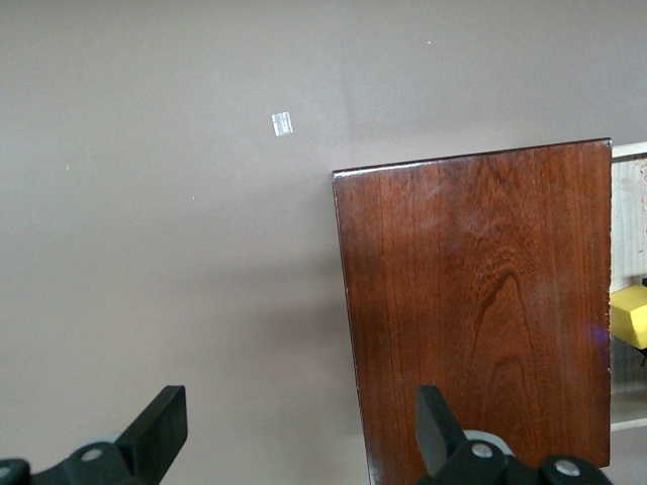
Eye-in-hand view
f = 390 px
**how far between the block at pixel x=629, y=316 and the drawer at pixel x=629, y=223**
4.4 inches.

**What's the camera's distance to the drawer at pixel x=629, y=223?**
18.1 inches.

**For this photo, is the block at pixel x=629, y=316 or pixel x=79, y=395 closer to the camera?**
The block at pixel x=629, y=316.

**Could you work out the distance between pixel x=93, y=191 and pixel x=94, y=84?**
5.8 inches.

